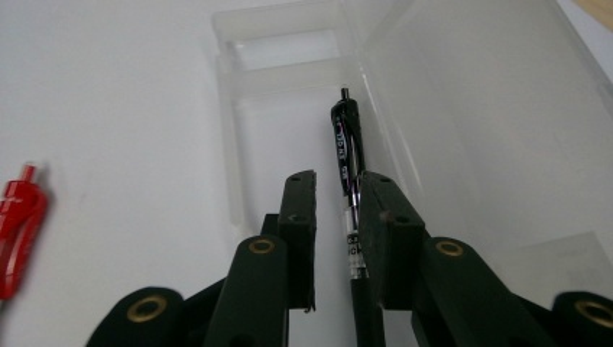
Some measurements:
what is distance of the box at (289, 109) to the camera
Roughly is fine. About 7 inches.
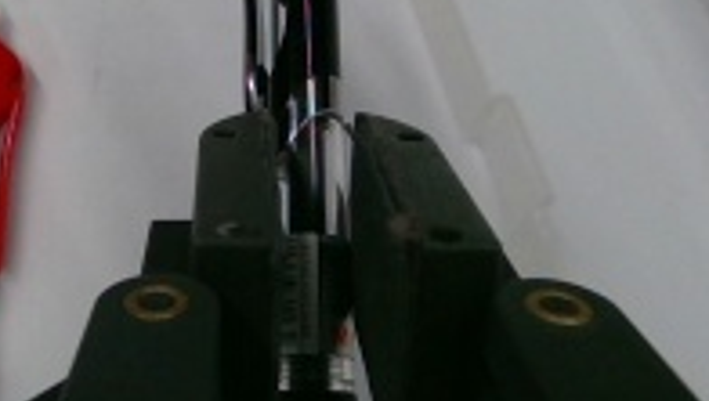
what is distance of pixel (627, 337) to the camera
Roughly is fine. About 3 inches.
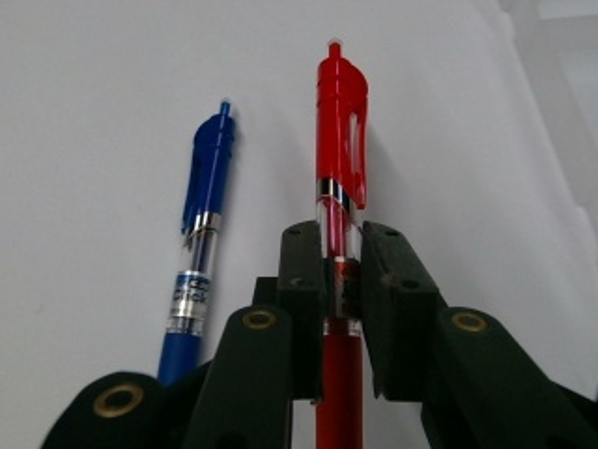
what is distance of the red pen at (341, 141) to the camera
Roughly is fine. About 4 inches.
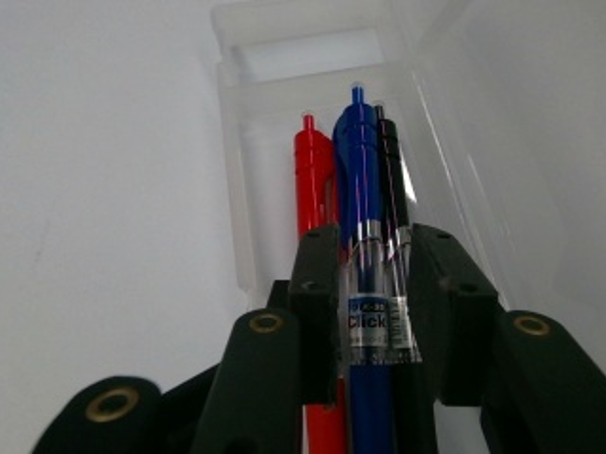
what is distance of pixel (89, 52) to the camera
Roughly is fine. About 7 inches.
